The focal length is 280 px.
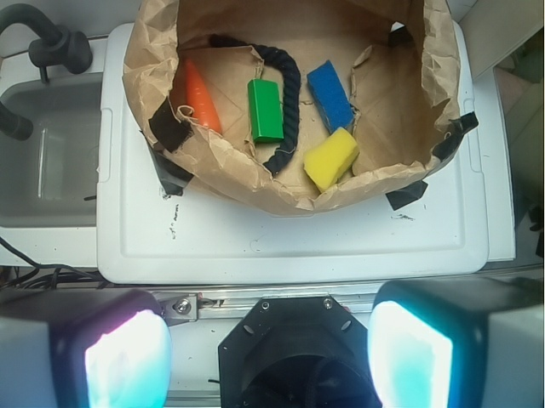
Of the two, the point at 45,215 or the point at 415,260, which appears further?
the point at 45,215

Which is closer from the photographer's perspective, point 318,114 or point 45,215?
point 318,114

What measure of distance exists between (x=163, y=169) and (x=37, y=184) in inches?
11.03

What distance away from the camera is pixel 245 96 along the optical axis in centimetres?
29.7

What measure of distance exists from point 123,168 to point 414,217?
1.008 feet

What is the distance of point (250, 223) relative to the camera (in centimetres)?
28.5

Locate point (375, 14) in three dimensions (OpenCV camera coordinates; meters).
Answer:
(0.112, -0.187, 0.257)

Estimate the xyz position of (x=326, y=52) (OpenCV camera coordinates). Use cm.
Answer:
(7.3, -17.0, 29.8)

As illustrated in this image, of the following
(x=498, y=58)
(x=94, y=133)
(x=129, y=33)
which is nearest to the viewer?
(x=498, y=58)

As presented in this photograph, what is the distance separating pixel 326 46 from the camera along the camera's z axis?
0.298m

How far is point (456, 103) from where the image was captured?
18.3 centimetres

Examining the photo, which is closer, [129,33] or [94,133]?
[129,33]

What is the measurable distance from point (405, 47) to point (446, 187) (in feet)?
0.502

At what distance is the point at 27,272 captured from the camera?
0.299 metres

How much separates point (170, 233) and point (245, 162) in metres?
0.152

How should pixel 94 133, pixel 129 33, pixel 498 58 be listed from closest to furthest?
pixel 498 58
pixel 129 33
pixel 94 133

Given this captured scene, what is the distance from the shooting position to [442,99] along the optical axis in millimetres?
190

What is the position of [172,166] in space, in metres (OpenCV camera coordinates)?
(-0.064, -0.031, 0.206)

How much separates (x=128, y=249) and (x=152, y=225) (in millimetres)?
35

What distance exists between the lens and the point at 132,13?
296 millimetres

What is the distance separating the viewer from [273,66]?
11.81 inches

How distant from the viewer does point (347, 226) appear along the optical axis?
283 mm

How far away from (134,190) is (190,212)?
6.5 cm
